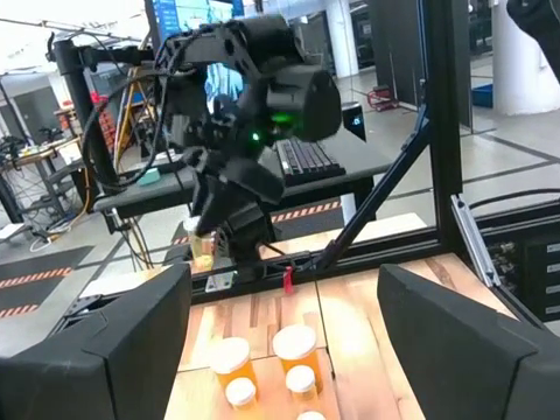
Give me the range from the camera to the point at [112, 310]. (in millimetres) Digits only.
72

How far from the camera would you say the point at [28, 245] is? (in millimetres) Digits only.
3775

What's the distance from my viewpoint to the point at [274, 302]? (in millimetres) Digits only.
648

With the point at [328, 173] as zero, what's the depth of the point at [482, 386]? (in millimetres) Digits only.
-893

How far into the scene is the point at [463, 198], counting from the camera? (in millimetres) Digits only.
631

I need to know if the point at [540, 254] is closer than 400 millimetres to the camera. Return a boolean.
False

